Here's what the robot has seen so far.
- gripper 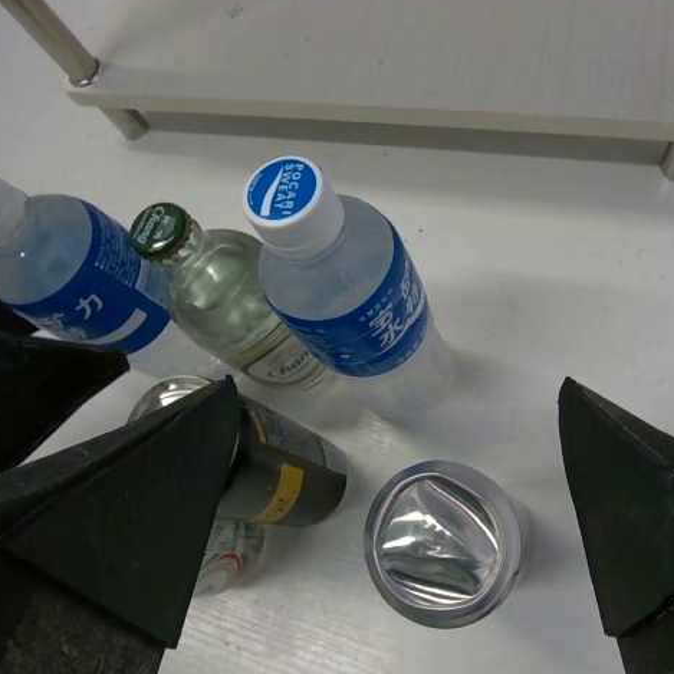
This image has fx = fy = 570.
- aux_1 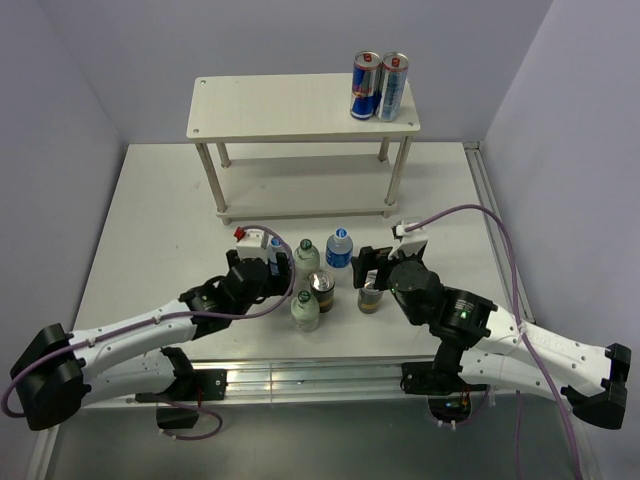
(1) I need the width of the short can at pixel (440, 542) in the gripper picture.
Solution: Approx. 55 mm.
